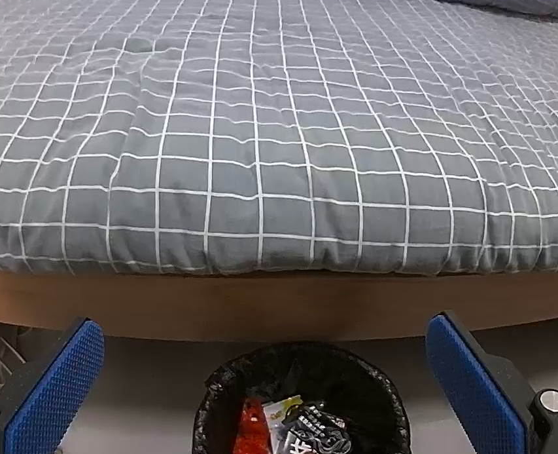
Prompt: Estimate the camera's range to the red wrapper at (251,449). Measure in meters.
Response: Around 0.570 meters.

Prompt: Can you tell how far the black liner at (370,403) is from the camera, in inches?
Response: The black liner at (370,403) sits about 21.3 inches away.

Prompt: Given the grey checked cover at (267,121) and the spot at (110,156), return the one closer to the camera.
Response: The spot at (110,156), I think.

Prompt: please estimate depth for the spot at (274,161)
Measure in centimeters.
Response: 38.9 centimeters, roughly.

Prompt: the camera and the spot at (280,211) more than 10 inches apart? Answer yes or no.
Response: Yes

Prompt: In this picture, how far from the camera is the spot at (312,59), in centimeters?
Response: Around 55.7 centimeters.

